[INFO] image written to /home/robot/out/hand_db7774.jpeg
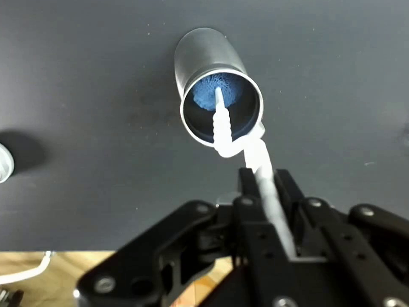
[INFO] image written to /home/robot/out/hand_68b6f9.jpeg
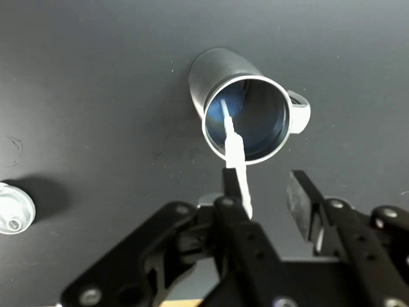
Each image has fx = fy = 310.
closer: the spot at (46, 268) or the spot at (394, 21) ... The spot at (394, 21).
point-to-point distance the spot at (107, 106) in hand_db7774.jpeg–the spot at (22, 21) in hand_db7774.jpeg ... 6.8 inches.
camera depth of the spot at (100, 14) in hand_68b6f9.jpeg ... 17.9 inches.
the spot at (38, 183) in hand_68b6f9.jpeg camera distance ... 21.6 inches.
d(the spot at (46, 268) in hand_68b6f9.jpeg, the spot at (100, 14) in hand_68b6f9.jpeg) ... 19.2 inches.
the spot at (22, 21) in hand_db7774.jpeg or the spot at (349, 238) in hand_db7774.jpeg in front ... The spot at (349, 238) in hand_db7774.jpeg.
